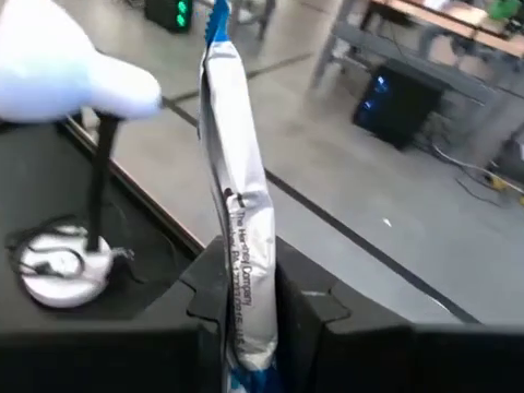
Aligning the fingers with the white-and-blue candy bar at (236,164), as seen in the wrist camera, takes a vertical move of 33 millimetres up.
